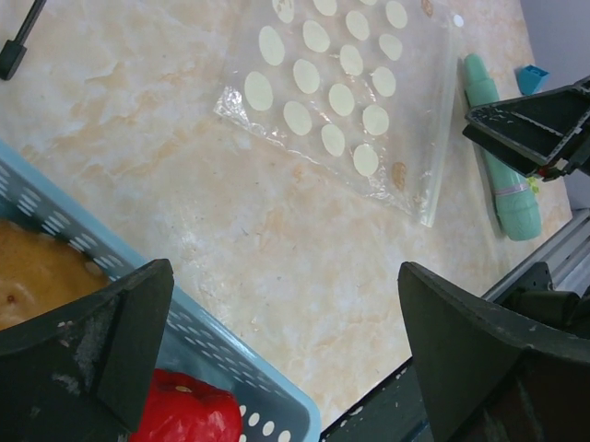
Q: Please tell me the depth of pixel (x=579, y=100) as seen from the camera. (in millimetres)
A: Depth: 330 mm.
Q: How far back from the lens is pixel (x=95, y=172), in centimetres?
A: 24.4 cm or so.
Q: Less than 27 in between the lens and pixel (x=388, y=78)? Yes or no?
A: Yes.
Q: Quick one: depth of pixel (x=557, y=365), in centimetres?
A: Looks like 6.3 cm.
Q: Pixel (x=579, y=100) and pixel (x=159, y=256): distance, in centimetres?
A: The distance is about 35.1 cm.
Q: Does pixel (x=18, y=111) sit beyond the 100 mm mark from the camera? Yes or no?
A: Yes.
